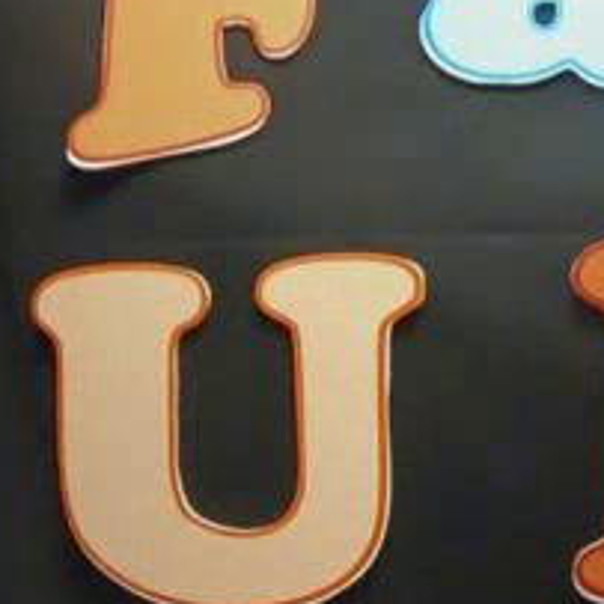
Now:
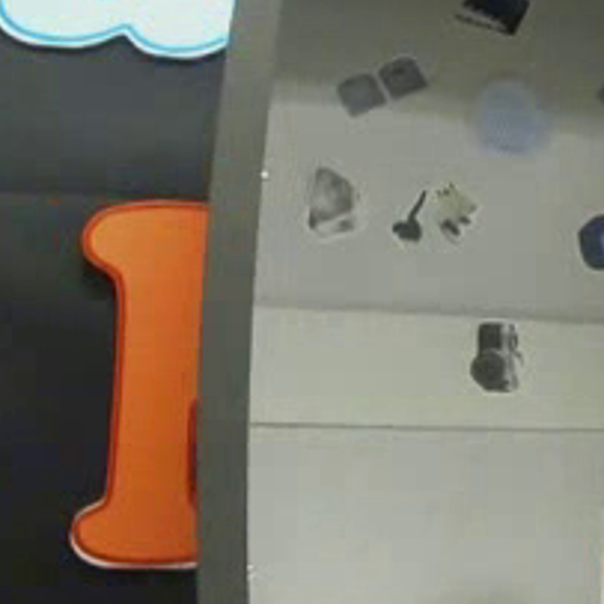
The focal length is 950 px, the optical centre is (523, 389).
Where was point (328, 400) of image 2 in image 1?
out of view
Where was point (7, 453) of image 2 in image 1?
[504, 496]
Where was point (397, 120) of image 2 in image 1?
out of view
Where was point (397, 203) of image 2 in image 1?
out of view
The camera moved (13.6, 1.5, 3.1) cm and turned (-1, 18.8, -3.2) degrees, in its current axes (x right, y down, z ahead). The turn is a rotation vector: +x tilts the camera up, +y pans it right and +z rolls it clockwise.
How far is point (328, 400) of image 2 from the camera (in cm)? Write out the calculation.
In image 1: out of view, so can't triangulate
Depth ≈ 55.7 cm
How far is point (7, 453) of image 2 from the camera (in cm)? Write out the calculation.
In image 1: (504, 496)
Lens distortion: too large to triangulate
Depth ≈ 60.6 cm
